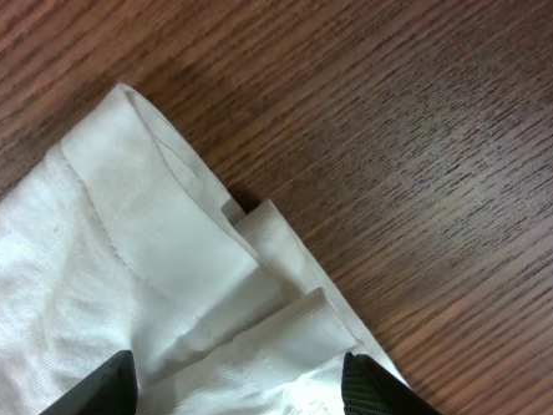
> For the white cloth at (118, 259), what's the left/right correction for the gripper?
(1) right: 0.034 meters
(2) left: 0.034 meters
(2) left: 0.034 meters
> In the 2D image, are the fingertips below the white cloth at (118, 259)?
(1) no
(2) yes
(2) yes
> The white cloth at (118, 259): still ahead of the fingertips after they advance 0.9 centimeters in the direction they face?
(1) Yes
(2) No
(1) Yes
